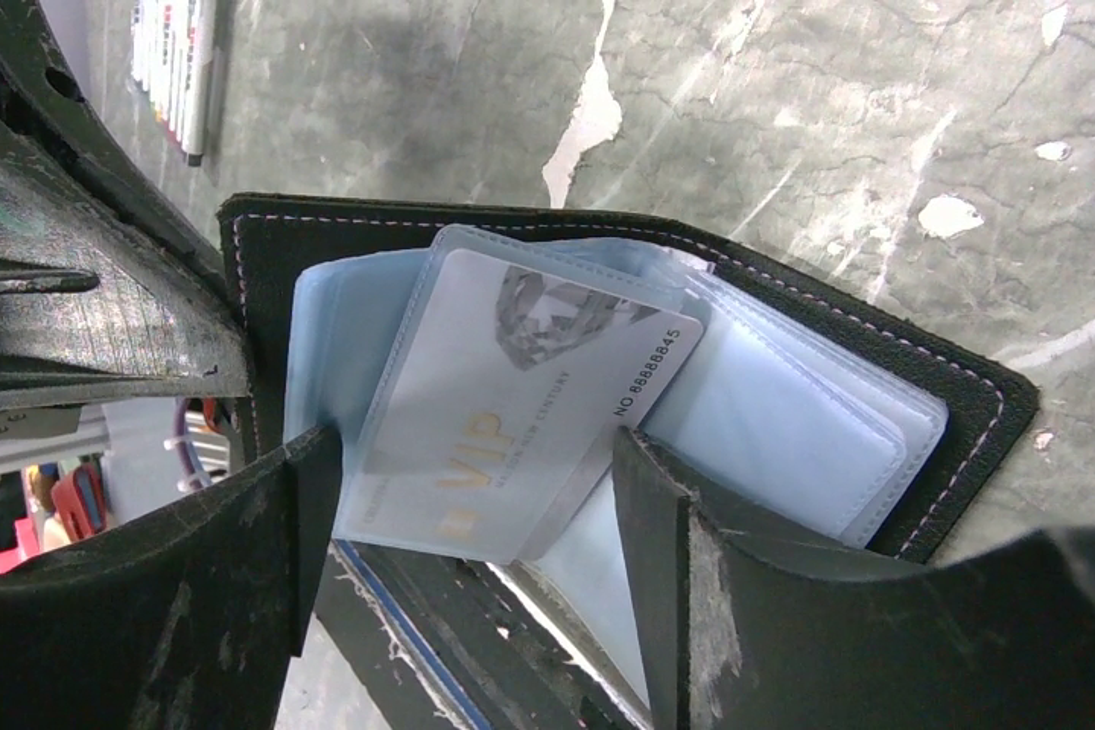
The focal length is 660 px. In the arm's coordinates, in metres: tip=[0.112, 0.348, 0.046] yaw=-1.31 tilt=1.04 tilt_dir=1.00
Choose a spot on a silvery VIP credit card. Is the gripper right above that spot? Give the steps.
Silvery VIP credit card: pixel (536, 361)
Spot straight below the gripper: (476, 444)
Gap right in the picture ≈ 0.018 m
Gap up in the picture ≈ 0.022 m
Picture right, in the arm's axes = (cos(yaw), sin(yaw)) = (cos(-1.31), sin(-1.31)) = (0.258, -0.966)
Picture up, in the arm's axes = (-sin(yaw), cos(yaw)) = (0.966, 0.258)
Move = gap right × picture right + gap up × picture up = 0.018 × (0.258, -0.966) + 0.022 × (0.966, 0.258) = (0.026, -0.012) m
Goal = tip + move = (0.112, 0.348) + (0.026, -0.012) = (0.138, 0.336) m
Distance to move = √(0.026² + (-0.012)²) = 0.029 m
Lined up (within 0.02 m)? 0.029 ≥ 0.02, so no
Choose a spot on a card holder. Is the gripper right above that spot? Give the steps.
Card holder: pixel (289, 234)
Spot straight below the gripper: (476, 444)
Gap right in the picture ≈ -0.005 m
Gap up in the picture ≈ 0.047 m
Picture right, in the arm's axes = (cos(yaw), sin(yaw)) = (cos(-1.31), sin(-1.31)) = (0.258, -0.966)
Picture up, in the arm's axes = (-sin(yaw), cos(yaw)) = (0.966, 0.258)
Move = gap right × picture right + gap up × picture up = -0.005 × (0.258, -0.966) + 0.047 × (0.966, 0.258) = (0.044, 0.017) m
Goal = tip + move = (0.112, 0.348) + (0.044, 0.017) = (0.156, 0.365) m
Distance to move = √(0.044² + 0.017²) = 0.047 m
Lined up (within 0.02 m)? 0.047 ≥ 0.02, so no
